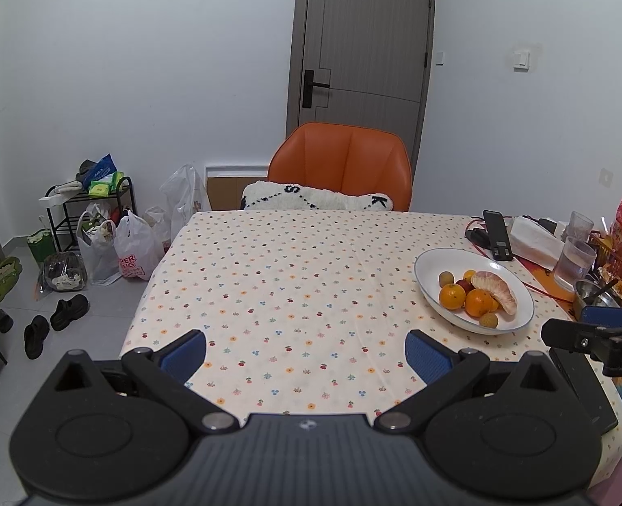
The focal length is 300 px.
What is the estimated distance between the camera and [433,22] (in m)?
1.423

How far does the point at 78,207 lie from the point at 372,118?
2.050 metres

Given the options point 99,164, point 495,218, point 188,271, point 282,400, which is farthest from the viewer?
point 99,164

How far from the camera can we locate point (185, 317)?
0.358 m

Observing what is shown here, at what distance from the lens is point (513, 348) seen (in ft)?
1.113

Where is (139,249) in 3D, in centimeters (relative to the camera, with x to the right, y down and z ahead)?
(-90.1, -2.1, 141.4)

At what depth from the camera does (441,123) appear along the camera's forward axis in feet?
5.202

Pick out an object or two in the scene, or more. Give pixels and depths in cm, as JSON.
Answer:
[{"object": "white fluffy cushion", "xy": [314, 198], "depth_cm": 92.9}, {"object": "cream floral-print tablecloth", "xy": [294, 273], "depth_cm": 46.4}]

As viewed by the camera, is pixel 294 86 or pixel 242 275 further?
pixel 294 86

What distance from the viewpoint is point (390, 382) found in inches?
11.72

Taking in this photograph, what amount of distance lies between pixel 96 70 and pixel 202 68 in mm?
734

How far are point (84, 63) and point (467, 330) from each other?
7.428ft

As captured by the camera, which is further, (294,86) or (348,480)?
(294,86)

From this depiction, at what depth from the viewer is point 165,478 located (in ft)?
0.124

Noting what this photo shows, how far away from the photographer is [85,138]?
57.69 inches

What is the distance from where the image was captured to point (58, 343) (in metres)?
1.057

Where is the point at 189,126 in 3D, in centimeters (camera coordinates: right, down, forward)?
(-72.9, -76.8, 160.8)

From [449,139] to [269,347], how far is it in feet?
5.424
